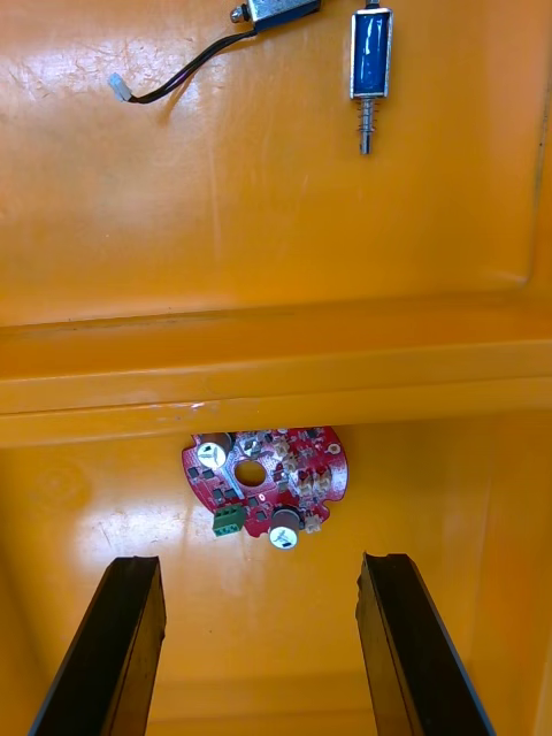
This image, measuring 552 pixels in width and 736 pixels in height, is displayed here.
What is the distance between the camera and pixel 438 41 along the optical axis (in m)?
0.191

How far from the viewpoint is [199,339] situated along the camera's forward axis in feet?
0.654

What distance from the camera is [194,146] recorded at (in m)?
0.204

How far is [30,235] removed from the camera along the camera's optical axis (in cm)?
21.7

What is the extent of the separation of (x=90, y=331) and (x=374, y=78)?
6.71 inches

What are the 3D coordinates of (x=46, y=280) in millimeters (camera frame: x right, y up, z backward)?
(-109, 38, -224)

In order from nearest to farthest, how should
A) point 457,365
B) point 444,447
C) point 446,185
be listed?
point 457,365
point 446,185
point 444,447

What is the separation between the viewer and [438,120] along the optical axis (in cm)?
20.1

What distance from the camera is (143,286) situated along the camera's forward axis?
225 millimetres

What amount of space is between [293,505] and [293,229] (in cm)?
15.0

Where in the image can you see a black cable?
(185, 73)

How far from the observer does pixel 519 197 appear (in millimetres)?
212

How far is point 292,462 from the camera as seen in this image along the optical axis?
0.782 feet

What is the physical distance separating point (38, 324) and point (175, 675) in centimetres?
26.0

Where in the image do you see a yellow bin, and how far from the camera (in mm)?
(461, 518), 271 mm

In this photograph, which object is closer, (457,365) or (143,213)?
(457,365)

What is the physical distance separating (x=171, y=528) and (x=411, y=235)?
0.699 feet

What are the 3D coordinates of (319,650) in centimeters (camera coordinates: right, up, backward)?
(3.7, -20.1, -30.7)

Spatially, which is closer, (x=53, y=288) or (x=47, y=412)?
(x=47, y=412)
